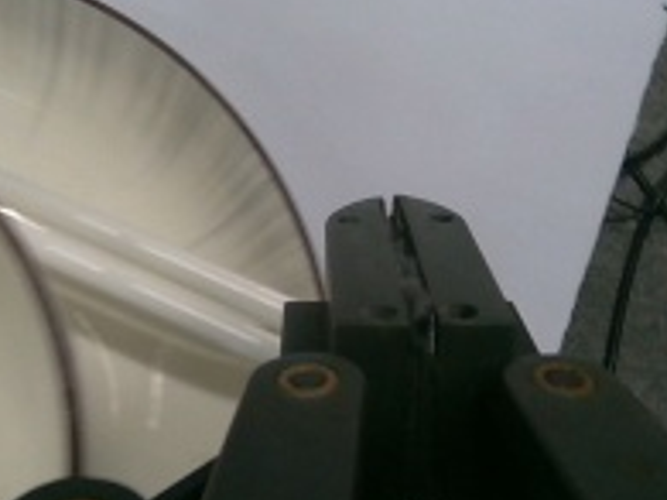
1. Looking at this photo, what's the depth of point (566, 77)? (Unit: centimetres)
21.0
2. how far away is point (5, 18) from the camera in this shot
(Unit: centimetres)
15.8
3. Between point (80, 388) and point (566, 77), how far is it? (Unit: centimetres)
15.2
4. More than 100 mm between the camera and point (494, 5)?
yep
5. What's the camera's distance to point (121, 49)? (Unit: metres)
0.158
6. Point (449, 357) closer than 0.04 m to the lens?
nope
